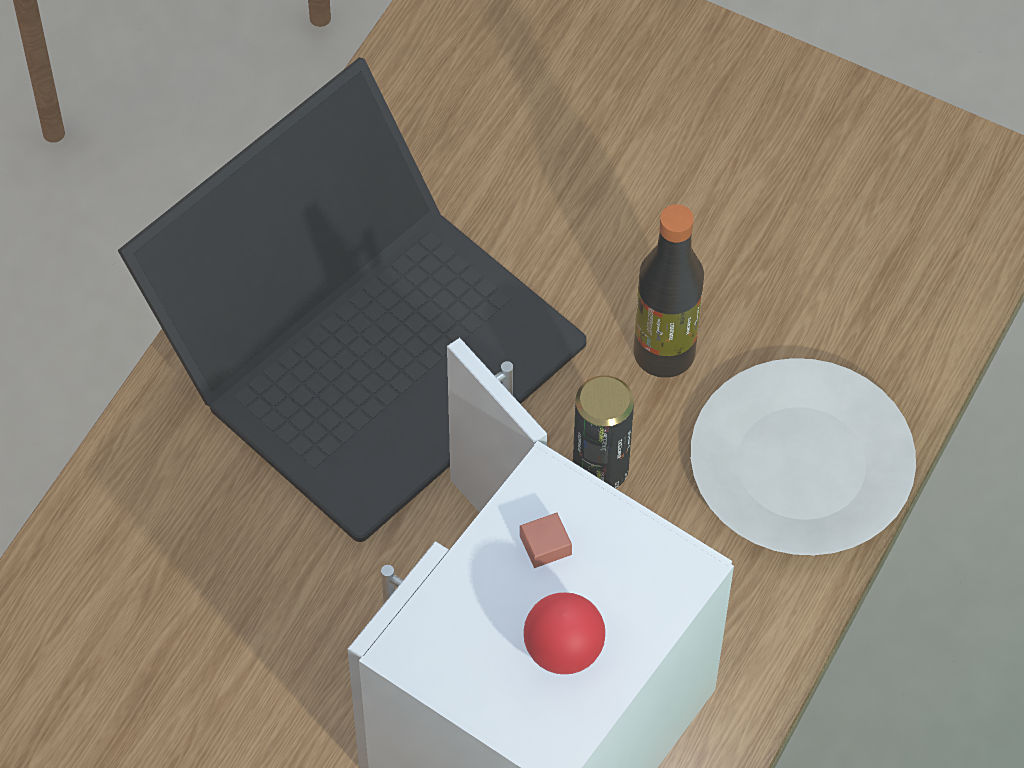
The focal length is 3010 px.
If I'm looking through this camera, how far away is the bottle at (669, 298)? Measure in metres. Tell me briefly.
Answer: 2.76 m from the camera.
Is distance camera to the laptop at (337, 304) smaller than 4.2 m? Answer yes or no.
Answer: Yes
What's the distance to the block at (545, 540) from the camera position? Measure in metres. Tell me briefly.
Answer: The depth is 2.49 m.
